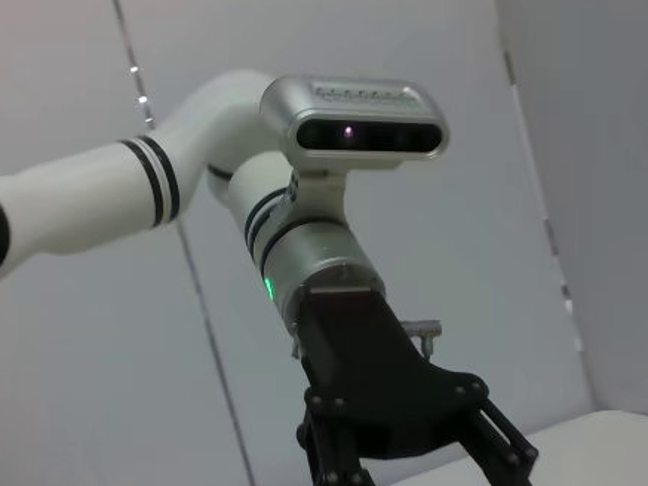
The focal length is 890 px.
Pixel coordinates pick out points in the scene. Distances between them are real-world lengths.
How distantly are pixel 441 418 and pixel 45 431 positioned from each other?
0.57 m

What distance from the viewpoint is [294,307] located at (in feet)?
1.58

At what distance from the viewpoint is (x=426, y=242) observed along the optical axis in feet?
3.24

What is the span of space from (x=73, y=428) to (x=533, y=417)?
502 mm

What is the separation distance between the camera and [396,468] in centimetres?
96.2

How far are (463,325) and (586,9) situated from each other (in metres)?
0.35

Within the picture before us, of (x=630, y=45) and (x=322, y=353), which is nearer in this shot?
(x=322, y=353)

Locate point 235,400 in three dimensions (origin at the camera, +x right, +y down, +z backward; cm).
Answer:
(-9.2, 16.3, -91.9)

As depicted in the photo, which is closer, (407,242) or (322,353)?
(322,353)

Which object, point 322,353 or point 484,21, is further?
point 484,21

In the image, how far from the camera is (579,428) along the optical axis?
97.1 centimetres

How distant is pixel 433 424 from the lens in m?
0.41

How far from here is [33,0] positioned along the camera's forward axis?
0.88m

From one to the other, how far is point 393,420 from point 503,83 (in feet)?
2.29

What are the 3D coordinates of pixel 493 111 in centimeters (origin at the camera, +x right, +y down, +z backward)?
(19.0, -14.7, -101.7)

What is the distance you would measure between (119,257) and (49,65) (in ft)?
0.64

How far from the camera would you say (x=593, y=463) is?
2.779 feet

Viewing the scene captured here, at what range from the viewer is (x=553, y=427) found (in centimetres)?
100.5

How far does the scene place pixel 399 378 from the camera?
0.42 metres

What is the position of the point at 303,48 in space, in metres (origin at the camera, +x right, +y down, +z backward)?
(-0.022, -0.205, -0.959)

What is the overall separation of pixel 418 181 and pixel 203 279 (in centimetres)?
26.0
